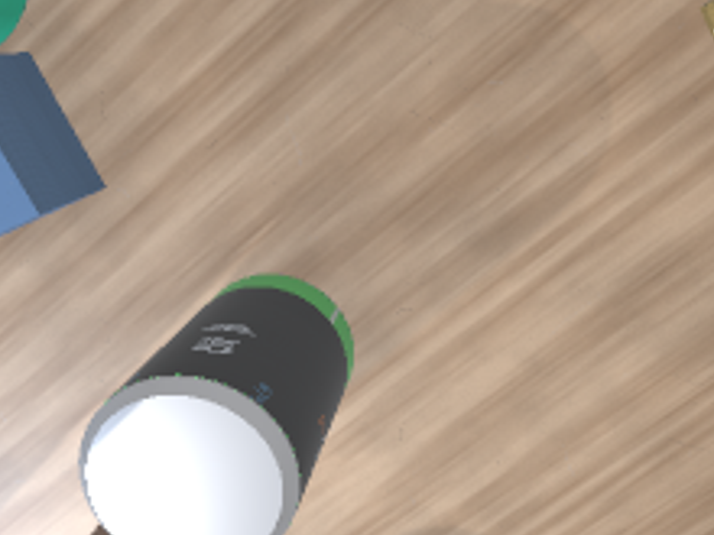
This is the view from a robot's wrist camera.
- For this image, determine the depth of the point at <238, 43>. Measure in cm.
- From the look of it, the point at <238, 43> is 34.9 centimetres from the camera.
- The can at <222, 426> or the point at <76, 280>, which one's closer?
- For the point at <76, 280> versus the can at <222, 426>, closer to the camera is the can at <222, 426>.
- Range to the point at <637, 4> (cm)?
- The picture puts the point at <637, 4> at a depth of 32.3 centimetres.
- Distance of the point at <621, 312> from the lens (cm)?
- From the viewpoint of this photo, the point at <621, 312> is 35.3 centimetres away.
- At what distance from the camera does the point at <689, 186> appear (cm)?
- The distance between the lens and the point at <689, 186> is 33.6 centimetres.
